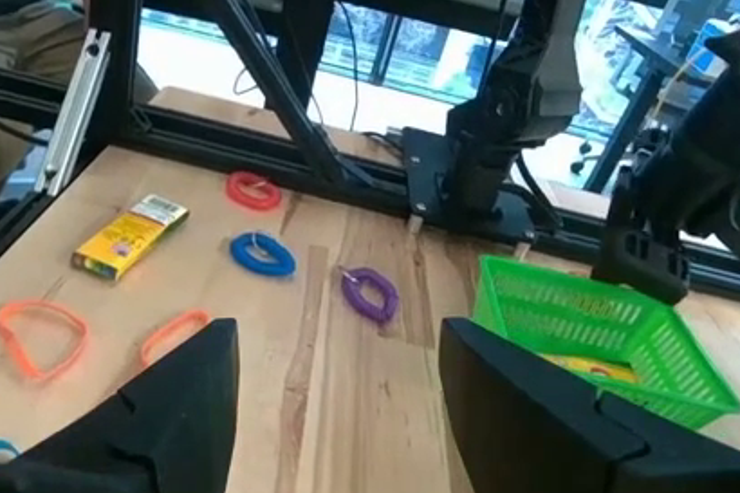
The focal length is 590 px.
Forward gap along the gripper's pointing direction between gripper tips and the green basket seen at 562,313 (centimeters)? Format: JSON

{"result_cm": 30.5}

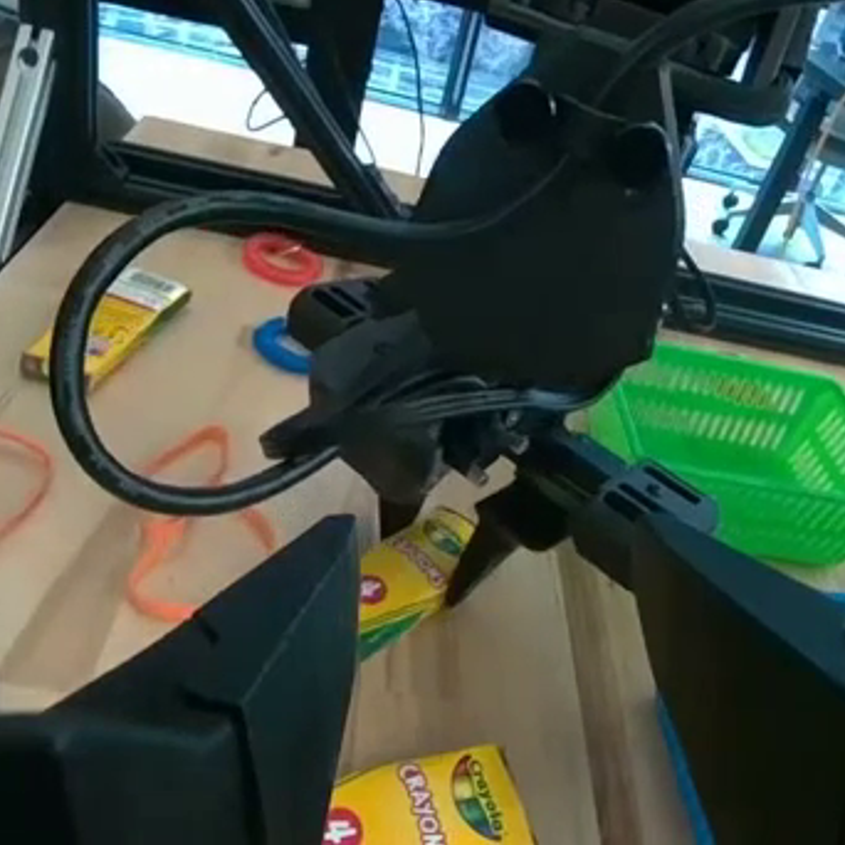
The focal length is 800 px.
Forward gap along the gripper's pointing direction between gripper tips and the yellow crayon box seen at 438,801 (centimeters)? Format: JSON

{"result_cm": 10.1}

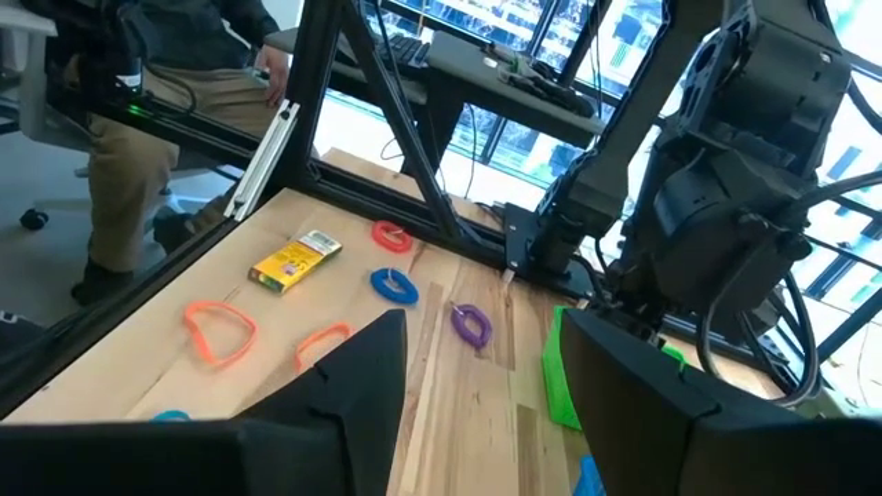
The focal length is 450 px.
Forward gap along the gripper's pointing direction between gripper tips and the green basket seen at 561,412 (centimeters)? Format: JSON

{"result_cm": 22.4}

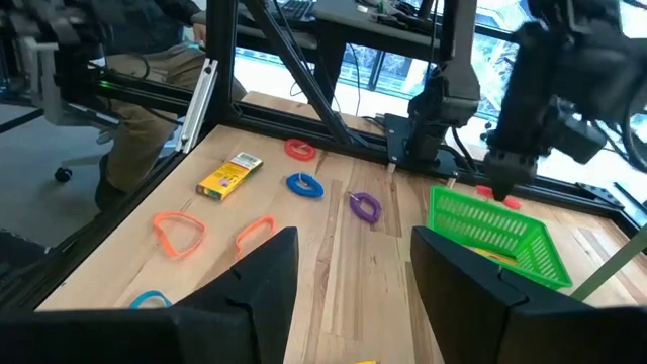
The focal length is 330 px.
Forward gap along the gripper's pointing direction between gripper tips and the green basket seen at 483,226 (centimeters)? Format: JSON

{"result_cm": 29.6}

